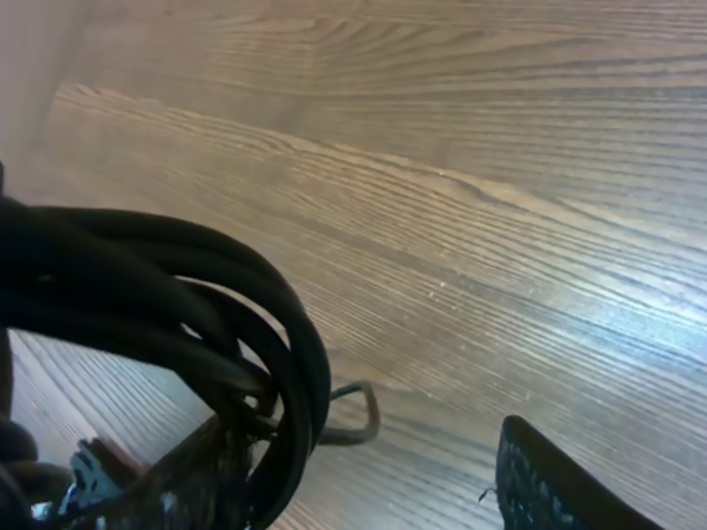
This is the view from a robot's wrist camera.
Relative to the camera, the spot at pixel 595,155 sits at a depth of 31.4cm.
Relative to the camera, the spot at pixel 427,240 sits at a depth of 36.7cm.
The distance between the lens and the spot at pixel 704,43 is 29.3cm.
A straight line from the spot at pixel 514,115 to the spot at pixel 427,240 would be 11.4cm long.
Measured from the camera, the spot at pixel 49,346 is 61.0cm away.
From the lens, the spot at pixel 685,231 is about 27.7cm away.
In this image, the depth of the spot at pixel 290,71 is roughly 48.8cm.
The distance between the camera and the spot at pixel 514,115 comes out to 35.1cm.
